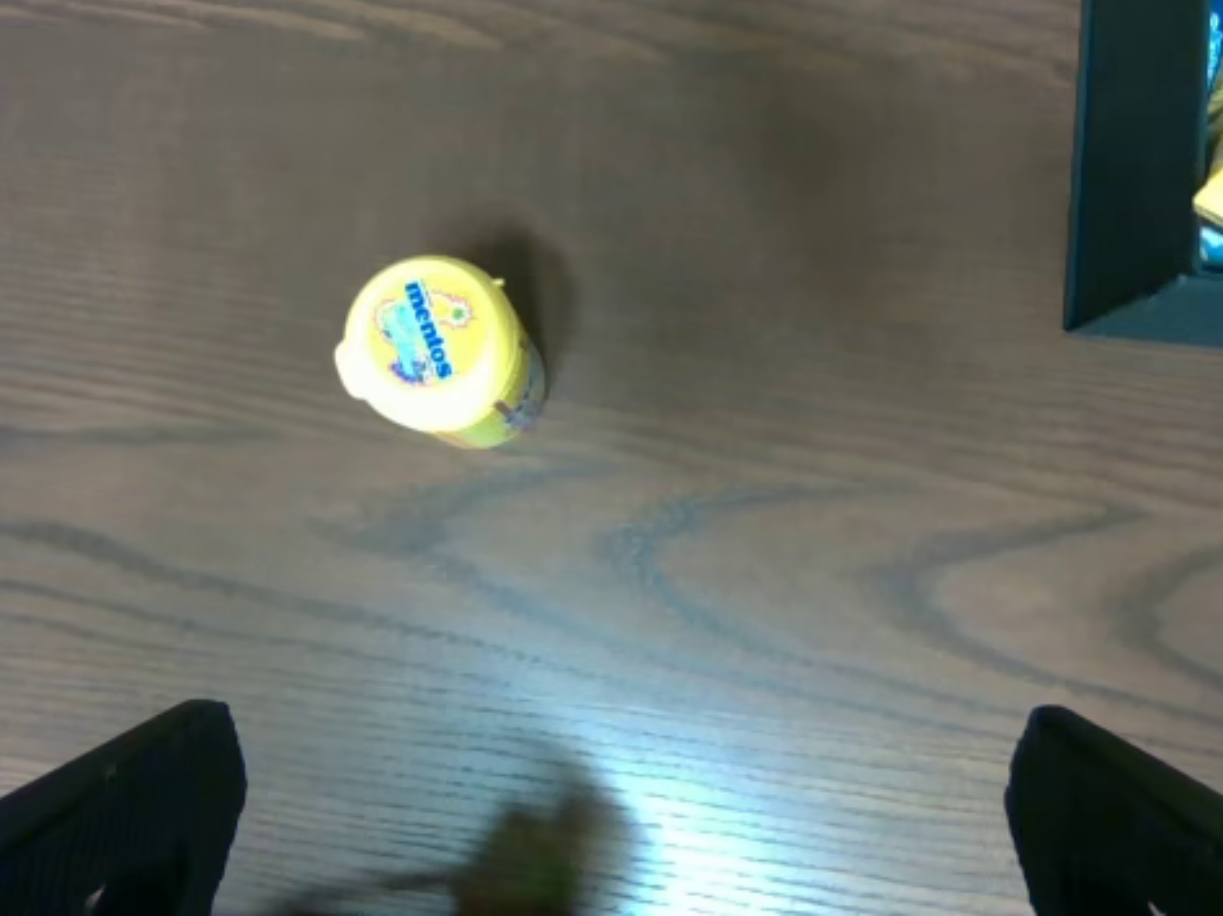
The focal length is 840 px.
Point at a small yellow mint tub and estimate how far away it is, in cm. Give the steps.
Location: (437, 352)
Edge pixels: (411, 426), (486, 276)
Size in the image = √((486 − 411)² + (426 − 276)²) = 168 px
Physical size ≈ 5.3 cm
Distance from the camera = focal length × physical size ÷ size in the image = 840 × 5.3 ÷ 168 = 26.5 cm
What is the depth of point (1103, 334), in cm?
34.5
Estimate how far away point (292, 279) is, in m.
0.362
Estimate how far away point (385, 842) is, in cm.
33.9
